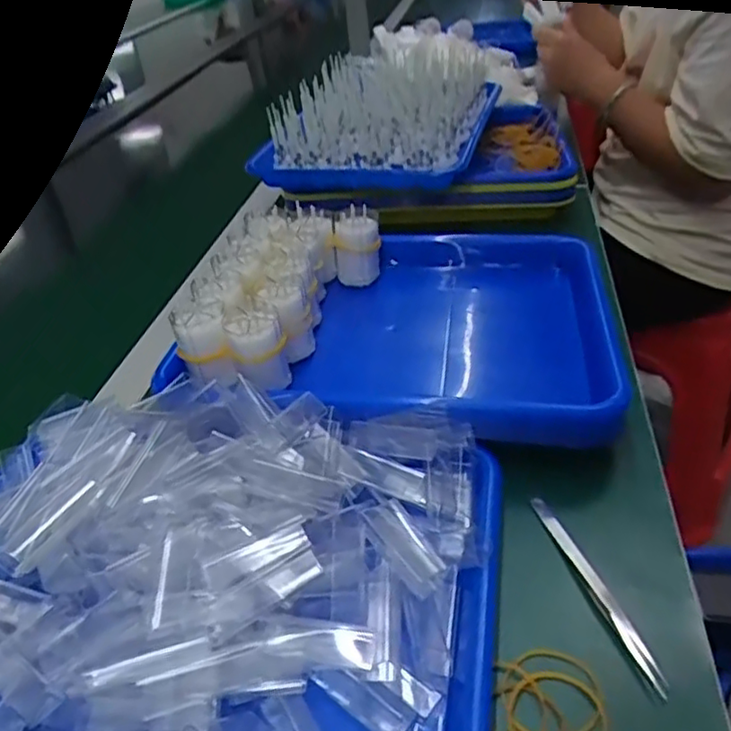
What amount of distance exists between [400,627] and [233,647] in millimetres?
85

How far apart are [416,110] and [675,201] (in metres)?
0.465

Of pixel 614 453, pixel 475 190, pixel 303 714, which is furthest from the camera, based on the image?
pixel 475 190

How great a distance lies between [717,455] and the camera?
1332 millimetres

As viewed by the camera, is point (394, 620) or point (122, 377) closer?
point (394, 620)

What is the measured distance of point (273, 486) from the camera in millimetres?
373

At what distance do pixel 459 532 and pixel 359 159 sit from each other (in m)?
0.516

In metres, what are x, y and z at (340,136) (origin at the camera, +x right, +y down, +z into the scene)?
(-0.031, -0.283, 0.798)

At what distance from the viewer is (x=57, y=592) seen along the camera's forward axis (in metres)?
0.341

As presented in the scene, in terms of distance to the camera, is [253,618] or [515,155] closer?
[253,618]

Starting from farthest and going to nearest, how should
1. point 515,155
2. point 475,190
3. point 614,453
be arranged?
point 515,155
point 475,190
point 614,453

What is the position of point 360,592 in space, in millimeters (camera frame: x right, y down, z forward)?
(-3, 120, 343)

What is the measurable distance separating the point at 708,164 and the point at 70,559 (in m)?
0.990

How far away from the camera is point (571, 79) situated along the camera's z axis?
1.160 meters

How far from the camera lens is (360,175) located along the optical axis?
0.750m

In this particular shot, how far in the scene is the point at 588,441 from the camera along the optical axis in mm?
427

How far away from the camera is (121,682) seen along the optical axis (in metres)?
0.307

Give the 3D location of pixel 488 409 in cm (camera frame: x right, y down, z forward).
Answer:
(8.0, 2.9, 42.3)

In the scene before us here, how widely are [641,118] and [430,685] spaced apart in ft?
3.336

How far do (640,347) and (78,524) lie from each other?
106.6 centimetres

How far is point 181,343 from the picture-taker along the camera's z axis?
18.63 inches

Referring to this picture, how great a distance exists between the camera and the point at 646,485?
43.0cm

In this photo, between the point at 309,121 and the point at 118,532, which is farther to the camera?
the point at 309,121
